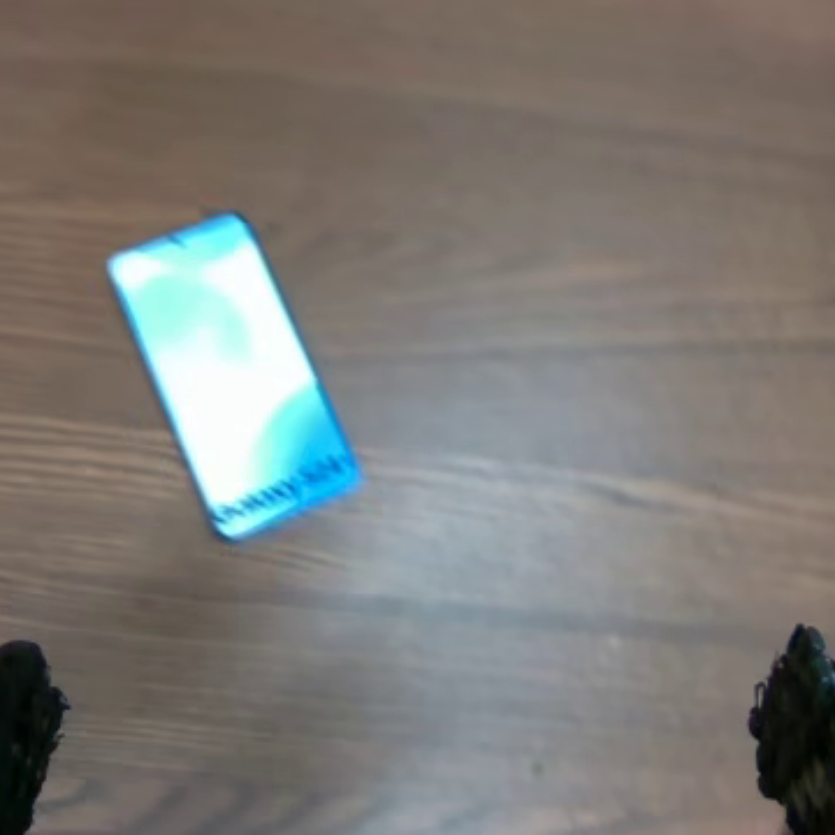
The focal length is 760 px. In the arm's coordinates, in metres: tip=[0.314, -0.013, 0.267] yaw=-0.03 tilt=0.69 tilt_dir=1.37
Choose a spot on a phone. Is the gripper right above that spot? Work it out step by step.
Phone: pixel (272, 462)
Going straight down, the gripper lands at: (336, 615)
Offset right in the image ≈ -0.034 m
Offset up in the image ≈ 0.072 m
Image right, in the arm's axes = (cos(yaw), sin(yaw)) = (cos(-0.03), sin(-0.03)) = (1.000, -0.030)
Image up, in the arm's axes = (-sin(yaw), cos(yaw)) = (0.030, 1.000)
Move = offset right × image right + offset up × image up = -0.034 × (1.000, -0.030) + 0.072 × (0.030, 1.000) = (-0.032, 0.073) m
Goal = tip + move = (0.314, -0.013) + (-0.032, 0.073) = (0.282, 0.060) m
Distance to move = √((-0.032)² + 0.073²) = 0.080 m
Lined up (within 0.02 m)? 0.080 ≥ 0.02, so no
